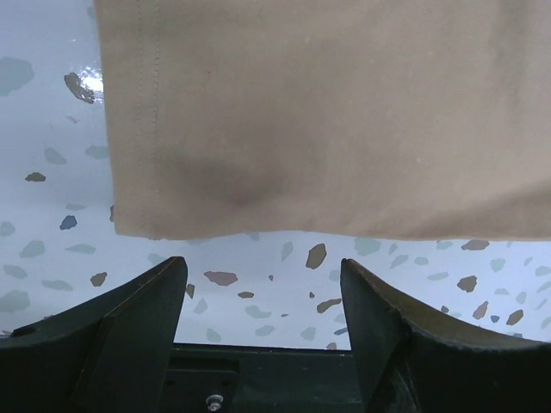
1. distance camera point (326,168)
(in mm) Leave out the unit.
181
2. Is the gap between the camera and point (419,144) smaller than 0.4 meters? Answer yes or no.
yes
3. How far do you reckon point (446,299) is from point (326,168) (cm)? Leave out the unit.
15.9
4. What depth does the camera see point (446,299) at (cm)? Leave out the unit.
25.8
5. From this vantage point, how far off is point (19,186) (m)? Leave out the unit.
0.162
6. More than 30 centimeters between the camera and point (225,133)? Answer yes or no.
no
